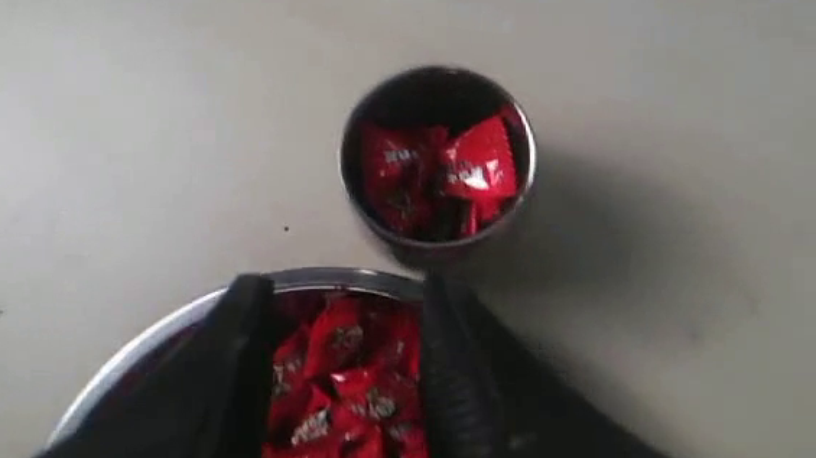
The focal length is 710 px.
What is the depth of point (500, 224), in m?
0.229
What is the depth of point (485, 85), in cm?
24.6
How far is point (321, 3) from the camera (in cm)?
35.0
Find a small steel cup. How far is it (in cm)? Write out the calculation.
Position in the image: (429, 96)
Opposite edges: (386, 80), (491, 238)
Size in the image = sqrt((491 - 386)^2 + (238 - 80)^2) = 190 px
Real size: about 6.6 cm
Distance from the camera = focal length * real size / size in the image = 710 * 6.6 / 190 = 24.7 cm
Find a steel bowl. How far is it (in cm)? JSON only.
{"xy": [156, 341], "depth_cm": 27.4}
